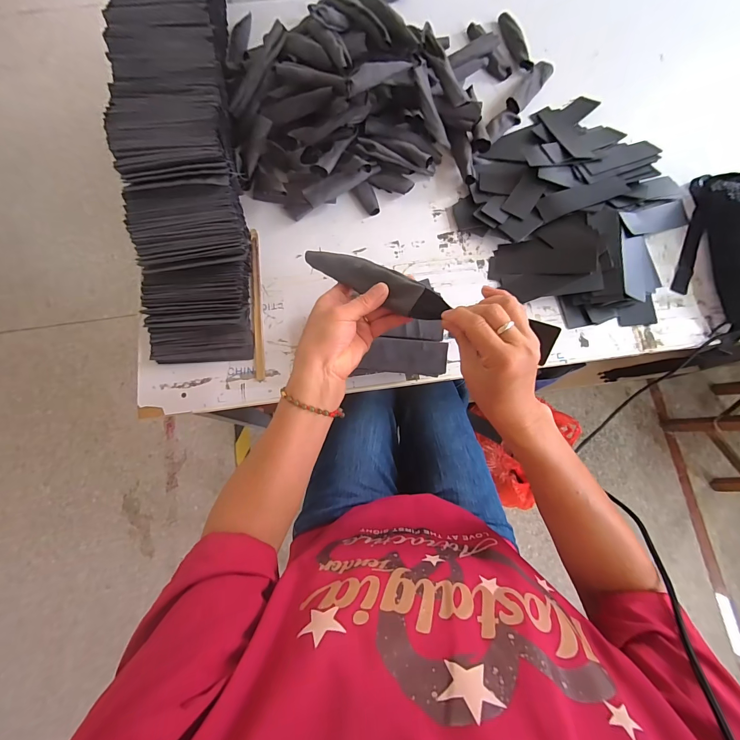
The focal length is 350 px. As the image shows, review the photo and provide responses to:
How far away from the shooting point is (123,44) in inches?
20.86

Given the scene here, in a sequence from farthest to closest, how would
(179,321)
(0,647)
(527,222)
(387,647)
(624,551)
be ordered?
1. (0,647)
2. (527,222)
3. (179,321)
4. (624,551)
5. (387,647)

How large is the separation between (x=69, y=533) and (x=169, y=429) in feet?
1.536

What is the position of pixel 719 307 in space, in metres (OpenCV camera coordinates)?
(0.586, -0.104, 0.578)

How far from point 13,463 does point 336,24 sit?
1733mm

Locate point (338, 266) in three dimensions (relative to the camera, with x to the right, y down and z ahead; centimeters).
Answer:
(-3.7, -12.0, 39.8)

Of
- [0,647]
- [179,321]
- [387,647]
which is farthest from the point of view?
[0,647]

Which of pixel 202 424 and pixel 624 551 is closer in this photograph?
pixel 624 551

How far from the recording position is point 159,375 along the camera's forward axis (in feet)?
1.802

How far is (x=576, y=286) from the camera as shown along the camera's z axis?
0.568m

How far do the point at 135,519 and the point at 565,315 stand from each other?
150.6 centimetres

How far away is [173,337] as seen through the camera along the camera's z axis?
0.537 metres

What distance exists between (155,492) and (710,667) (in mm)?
1445

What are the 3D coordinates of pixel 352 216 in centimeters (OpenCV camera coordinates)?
(-3.1, -27.5, 61.9)

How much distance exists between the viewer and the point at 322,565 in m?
0.318

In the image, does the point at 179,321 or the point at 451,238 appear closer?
the point at 179,321

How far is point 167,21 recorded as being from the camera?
21.52 inches

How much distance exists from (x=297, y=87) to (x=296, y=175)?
12.9cm

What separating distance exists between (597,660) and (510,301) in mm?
282

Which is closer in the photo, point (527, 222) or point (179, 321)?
point (179, 321)

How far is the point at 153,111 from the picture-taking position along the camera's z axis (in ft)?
1.639

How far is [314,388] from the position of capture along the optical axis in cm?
34.8

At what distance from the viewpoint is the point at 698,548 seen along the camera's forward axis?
121.3 cm
